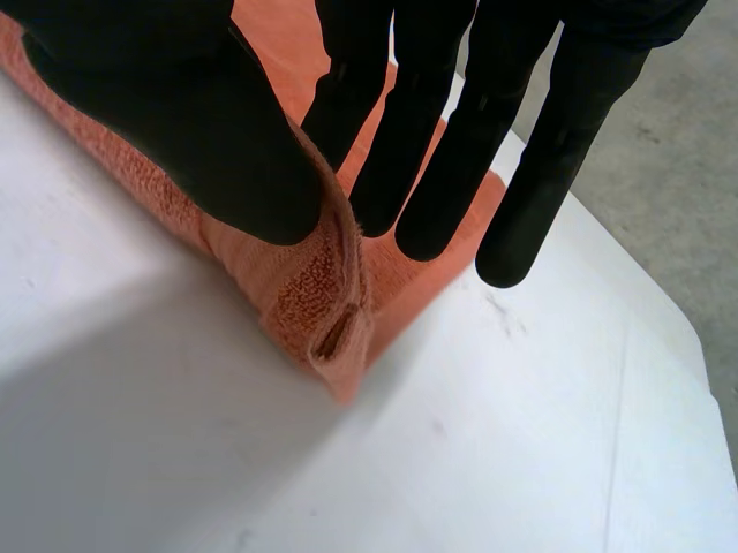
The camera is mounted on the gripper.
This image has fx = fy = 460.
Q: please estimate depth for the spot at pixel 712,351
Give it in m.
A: Around 0.591 m.
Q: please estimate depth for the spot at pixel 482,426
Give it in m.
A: Around 0.216 m.
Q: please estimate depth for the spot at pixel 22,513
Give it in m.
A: Around 0.105 m.
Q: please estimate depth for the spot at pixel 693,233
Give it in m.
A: Around 0.555 m.
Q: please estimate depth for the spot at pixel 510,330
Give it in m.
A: Around 0.285 m.
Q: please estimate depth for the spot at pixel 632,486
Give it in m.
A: Around 0.263 m.
